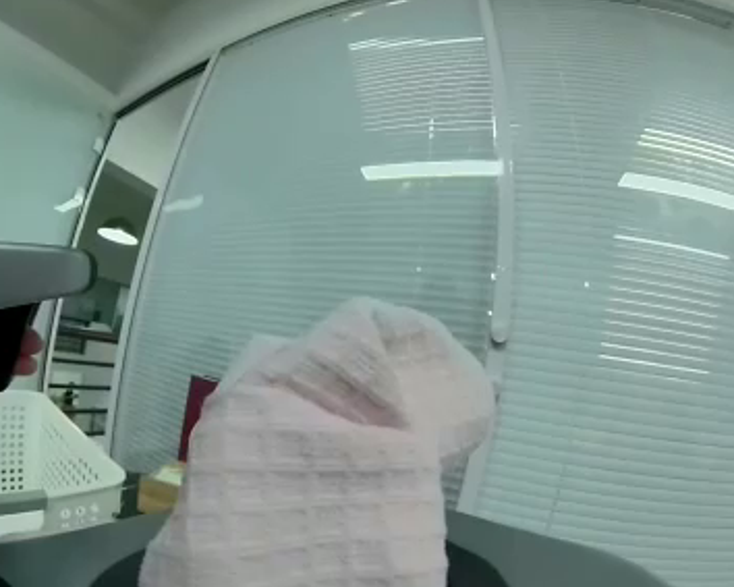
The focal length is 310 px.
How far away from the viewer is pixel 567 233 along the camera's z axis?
1.901 feet

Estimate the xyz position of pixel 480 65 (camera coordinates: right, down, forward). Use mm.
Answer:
(312, -596, 743)

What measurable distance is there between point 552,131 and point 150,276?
4.028 feet

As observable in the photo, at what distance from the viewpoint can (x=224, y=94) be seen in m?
1.050

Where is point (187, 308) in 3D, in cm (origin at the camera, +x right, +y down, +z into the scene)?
(-53.0, 3.4, 83.4)

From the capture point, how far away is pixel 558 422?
0.492 m

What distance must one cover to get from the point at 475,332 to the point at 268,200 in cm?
62.7

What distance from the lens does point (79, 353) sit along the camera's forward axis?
5.229 feet

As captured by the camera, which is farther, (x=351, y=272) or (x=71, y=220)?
(x=71, y=220)

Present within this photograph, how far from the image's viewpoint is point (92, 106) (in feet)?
4.231

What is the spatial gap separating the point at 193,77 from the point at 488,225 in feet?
5.075

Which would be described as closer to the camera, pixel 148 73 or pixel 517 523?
pixel 517 523

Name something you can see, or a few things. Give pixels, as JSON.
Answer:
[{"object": "towel", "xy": [324, 484]}]

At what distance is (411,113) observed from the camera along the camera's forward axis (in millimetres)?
763

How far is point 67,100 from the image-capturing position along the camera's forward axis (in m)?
1.144

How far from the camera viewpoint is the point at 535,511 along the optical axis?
0.455m

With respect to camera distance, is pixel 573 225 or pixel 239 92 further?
pixel 239 92

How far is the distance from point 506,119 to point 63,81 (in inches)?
84.42
